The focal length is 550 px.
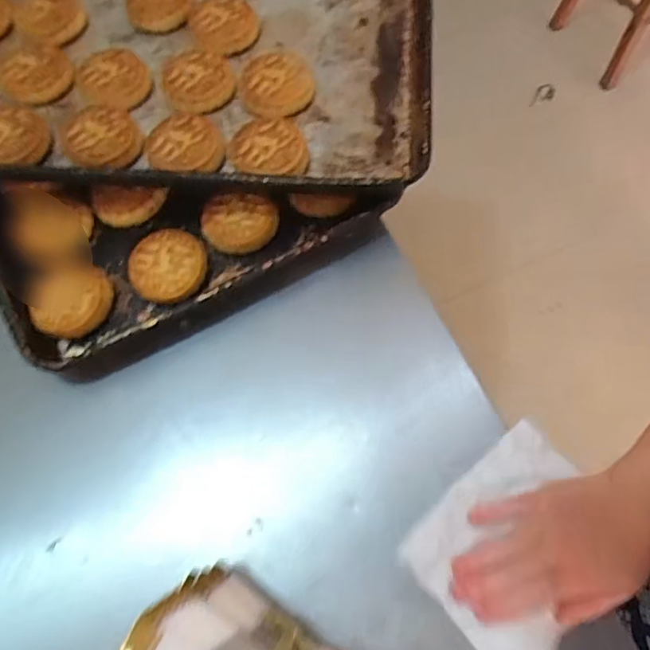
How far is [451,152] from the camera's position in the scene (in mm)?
1609

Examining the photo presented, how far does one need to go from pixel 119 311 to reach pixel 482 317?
1014mm

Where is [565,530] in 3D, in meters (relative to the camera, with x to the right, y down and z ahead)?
(0.189, 0.161, 0.435)

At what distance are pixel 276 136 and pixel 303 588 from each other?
414mm

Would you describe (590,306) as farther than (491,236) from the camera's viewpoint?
No

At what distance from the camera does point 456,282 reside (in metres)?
1.391

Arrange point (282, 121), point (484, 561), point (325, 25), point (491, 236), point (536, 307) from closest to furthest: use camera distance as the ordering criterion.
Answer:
point (484, 561) → point (282, 121) → point (325, 25) → point (536, 307) → point (491, 236)

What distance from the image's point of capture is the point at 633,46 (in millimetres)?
1497

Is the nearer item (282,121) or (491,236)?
(282,121)

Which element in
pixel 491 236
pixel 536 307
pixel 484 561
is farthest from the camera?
pixel 491 236

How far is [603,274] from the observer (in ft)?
4.806

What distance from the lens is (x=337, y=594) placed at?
45.6 cm

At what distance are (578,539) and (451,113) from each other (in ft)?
4.730

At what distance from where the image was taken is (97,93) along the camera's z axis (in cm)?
58.8

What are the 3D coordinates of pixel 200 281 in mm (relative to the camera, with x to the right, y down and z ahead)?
(-124, -43, 553)

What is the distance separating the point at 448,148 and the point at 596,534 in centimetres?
137.3

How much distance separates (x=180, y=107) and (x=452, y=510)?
1.586ft

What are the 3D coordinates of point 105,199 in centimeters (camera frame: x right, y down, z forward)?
(-23.0, -13.1, 58.1)

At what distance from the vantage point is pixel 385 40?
2.058ft

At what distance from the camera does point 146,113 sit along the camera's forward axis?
602 mm

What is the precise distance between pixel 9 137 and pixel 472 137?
4.323 feet

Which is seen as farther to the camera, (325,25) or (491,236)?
(491,236)

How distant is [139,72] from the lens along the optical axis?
60.7 cm
